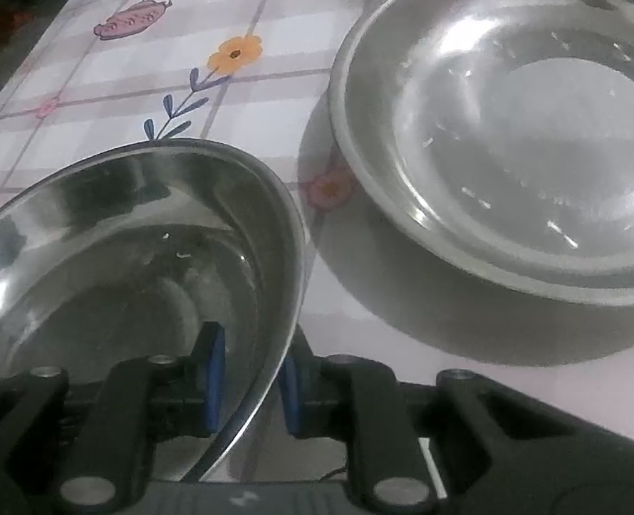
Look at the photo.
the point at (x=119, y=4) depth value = 16 inches
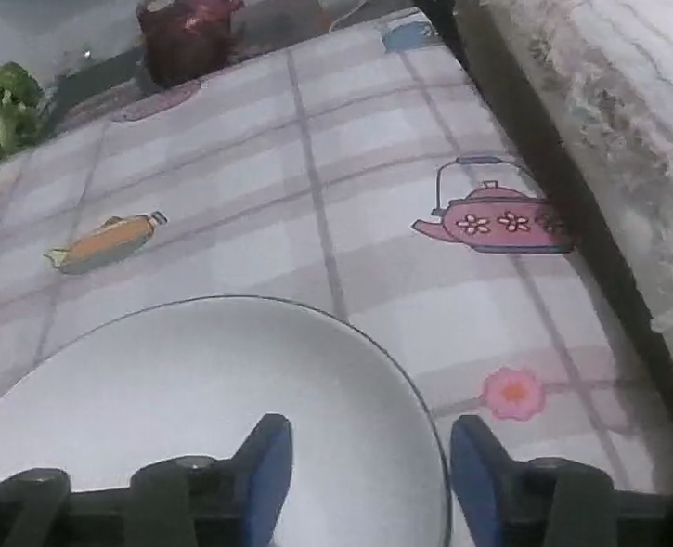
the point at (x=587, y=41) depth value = 11 inches
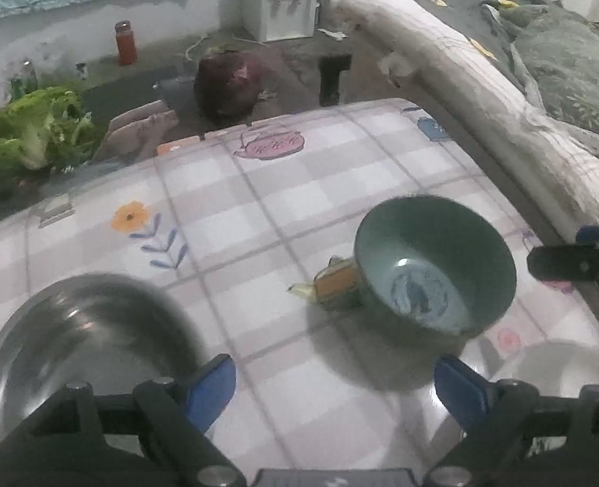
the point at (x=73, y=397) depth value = 3 inches
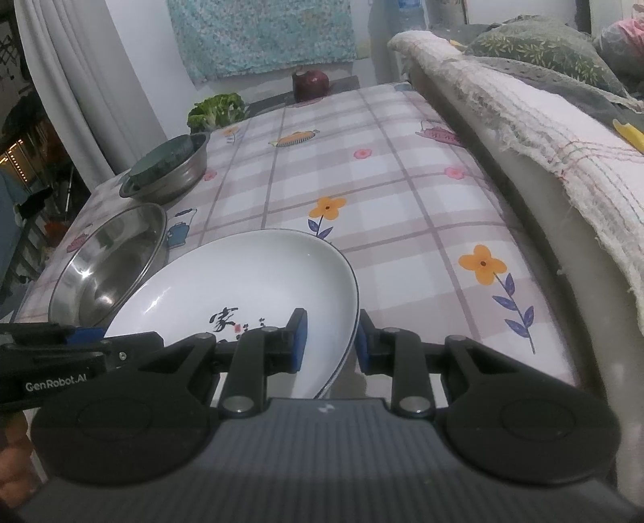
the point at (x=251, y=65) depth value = 72 inches
